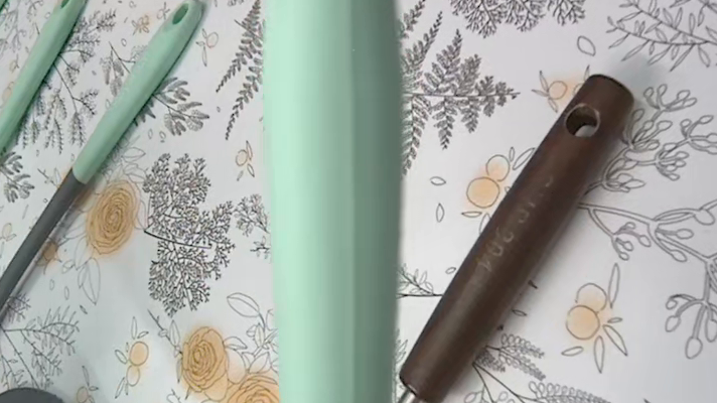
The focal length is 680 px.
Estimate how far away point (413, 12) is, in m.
0.295
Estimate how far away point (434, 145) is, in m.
0.272
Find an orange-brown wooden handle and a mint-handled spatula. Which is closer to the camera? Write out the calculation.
Orange-brown wooden handle: pixel (531, 216), depth: about 22.5 cm
Mint-handled spatula: pixel (329, 94), depth: about 5.8 cm
Depths: 5.8 < 22.5
Closer to the camera: mint-handled spatula
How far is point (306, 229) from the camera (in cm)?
6.1
